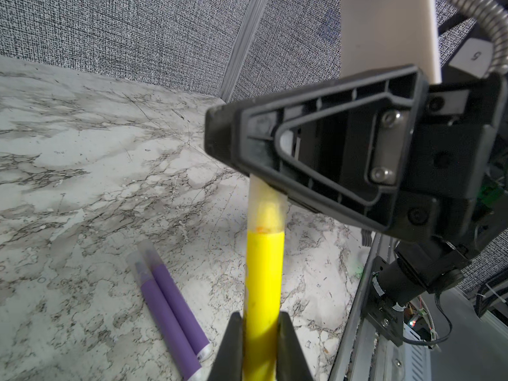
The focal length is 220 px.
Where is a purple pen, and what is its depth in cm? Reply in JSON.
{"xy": [185, 316], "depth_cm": 21.1}
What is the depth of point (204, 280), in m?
0.263
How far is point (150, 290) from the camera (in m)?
0.214
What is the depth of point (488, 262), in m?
0.564
